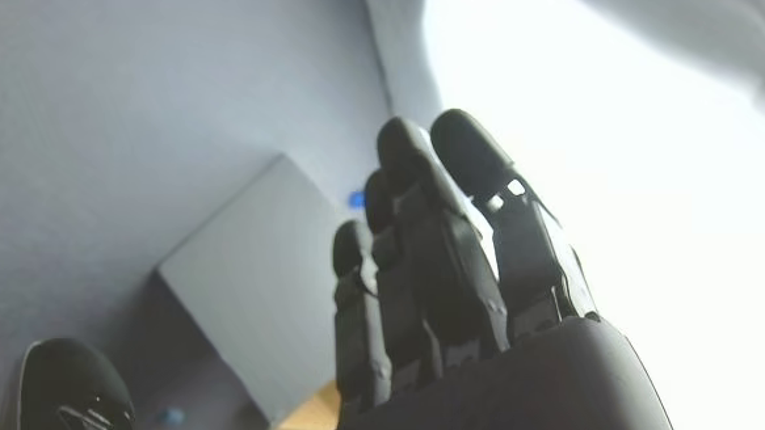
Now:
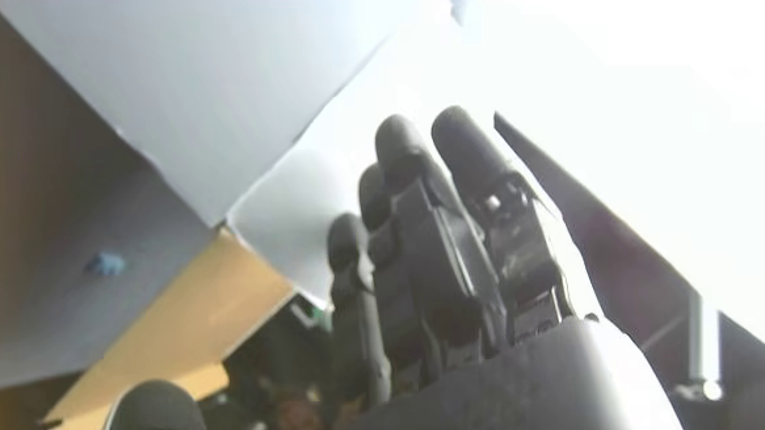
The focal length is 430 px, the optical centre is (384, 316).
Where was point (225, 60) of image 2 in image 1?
[293, 321]
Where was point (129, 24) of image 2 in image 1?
[239, 293]
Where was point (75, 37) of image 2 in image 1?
[206, 296]
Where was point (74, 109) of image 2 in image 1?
[184, 318]
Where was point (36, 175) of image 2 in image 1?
[146, 357]
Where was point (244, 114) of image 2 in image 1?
[300, 353]
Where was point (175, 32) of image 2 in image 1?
[266, 301]
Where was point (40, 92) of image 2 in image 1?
[167, 310]
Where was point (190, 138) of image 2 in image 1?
[266, 364]
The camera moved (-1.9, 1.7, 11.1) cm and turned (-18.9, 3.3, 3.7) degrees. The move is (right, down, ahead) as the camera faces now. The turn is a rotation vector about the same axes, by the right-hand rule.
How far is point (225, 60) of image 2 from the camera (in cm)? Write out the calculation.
Same point in image 1: (293, 321)
Lens distortion: small
Corrected for the turn = (293, 321) rotated by (18.9, -3.3, -3.7) degrees = (257, 181)
Parallax in y = 181 − 60 = 121 px
Pixels from centre = 181 − 316 = -135 px
Depth = (focal length × move down − pixels from centre × move ahead) / parallax = (430 × 1.7 − (-135) × 11.1) / 121 = (731 − (-1498.5)) / 121 = 2229.5 / 121 = 18.4 cm
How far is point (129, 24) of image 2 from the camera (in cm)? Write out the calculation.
Same point in image 1: (239, 293)
Lens distortion: small
Corrected for the turn = (239, 293) rotated by (18.9, -3.3, -3.7) degrees = (193, 152)
Parallax in y = 152 − 24 = 128 px
Pixels from centre = 152 − 316 = -164 px
Depth = (focal length × move down − pixels from centre × move ahead) / parallax = (430 × 1.7 − (-164) × 11.1) / 128 = (731 − (-1820.4)) / 128 = 2551.4 / 128 = 19.9 cm
